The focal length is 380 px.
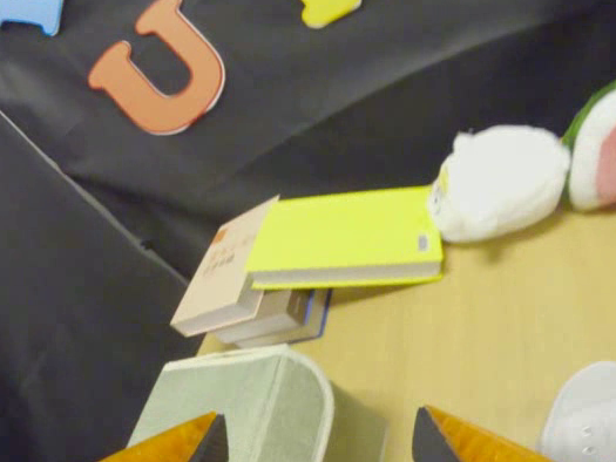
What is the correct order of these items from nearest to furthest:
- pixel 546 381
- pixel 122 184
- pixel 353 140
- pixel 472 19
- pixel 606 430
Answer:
pixel 606 430 → pixel 546 381 → pixel 472 19 → pixel 353 140 → pixel 122 184

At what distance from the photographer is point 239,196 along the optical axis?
784 mm

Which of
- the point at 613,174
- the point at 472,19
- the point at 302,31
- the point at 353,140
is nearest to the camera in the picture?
the point at 613,174

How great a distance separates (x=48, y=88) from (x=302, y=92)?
2.060 feet

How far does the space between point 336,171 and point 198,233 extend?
0.40 meters

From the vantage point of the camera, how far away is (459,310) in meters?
0.39

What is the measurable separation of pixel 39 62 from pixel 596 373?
1.15 m

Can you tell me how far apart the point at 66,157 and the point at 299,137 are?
614mm

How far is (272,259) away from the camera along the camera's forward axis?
470 millimetres

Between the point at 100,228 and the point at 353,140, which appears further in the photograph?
the point at 100,228

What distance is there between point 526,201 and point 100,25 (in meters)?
0.82

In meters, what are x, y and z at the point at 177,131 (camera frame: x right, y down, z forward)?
(-0.261, -0.233, 0.708)

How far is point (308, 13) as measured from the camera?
0.50 metres

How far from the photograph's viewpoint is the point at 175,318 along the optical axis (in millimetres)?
514

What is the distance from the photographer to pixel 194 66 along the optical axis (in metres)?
0.60

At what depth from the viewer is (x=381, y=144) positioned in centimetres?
62.9

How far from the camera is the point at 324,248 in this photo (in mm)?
465

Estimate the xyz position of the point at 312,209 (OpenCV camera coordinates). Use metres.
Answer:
(0.007, -0.036, 0.540)

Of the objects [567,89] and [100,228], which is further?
[100,228]

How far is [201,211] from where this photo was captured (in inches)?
33.07

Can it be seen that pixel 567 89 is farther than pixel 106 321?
No

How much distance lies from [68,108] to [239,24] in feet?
1.57

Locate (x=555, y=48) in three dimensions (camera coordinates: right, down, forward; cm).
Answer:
(36.4, -33.1, 41.0)
